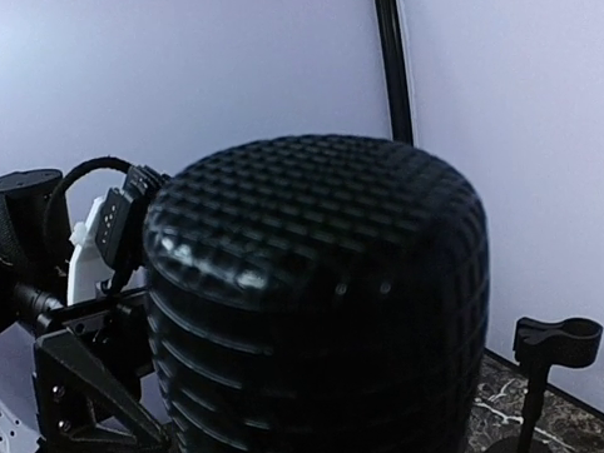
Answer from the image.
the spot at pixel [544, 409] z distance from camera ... 55 cm
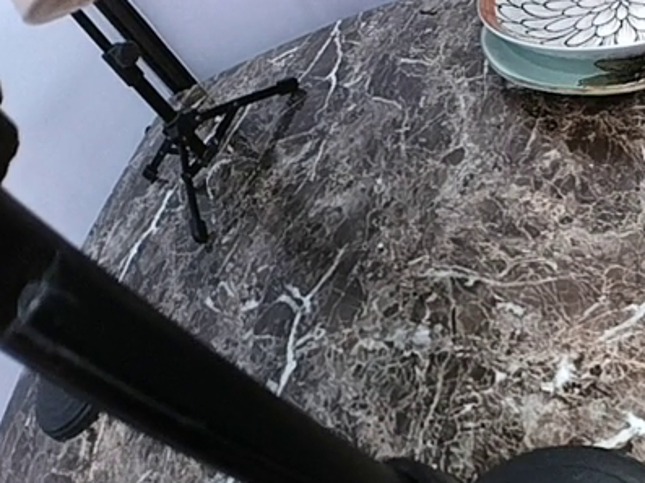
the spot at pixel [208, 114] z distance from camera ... 52 cm
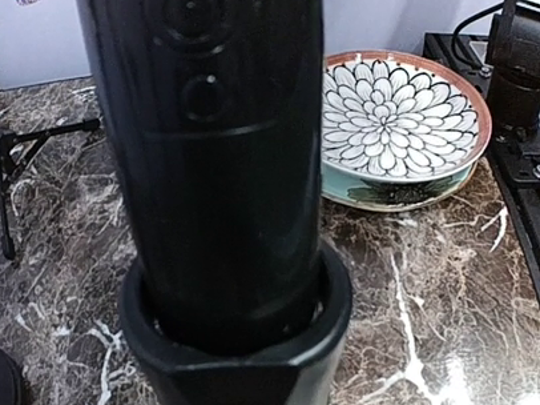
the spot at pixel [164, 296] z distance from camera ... 6 cm
